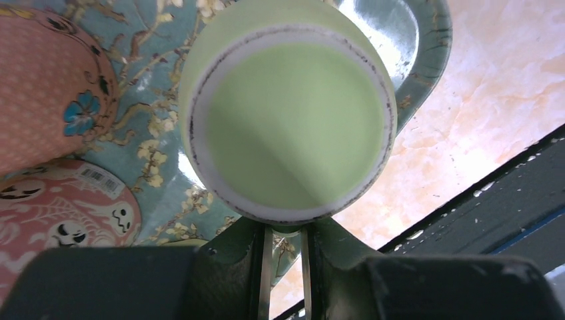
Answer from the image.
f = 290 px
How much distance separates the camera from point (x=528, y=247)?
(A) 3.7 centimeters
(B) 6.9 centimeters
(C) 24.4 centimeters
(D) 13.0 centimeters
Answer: C
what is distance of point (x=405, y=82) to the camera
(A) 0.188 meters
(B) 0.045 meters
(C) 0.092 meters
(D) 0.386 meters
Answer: A
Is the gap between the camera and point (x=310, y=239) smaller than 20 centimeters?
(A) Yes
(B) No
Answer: A
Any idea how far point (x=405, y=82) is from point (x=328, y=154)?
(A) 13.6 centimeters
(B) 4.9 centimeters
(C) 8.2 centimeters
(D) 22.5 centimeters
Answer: A
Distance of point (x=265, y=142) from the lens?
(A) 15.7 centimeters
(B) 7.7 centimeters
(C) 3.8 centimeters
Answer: B
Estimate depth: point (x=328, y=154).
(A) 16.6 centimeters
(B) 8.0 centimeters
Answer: B
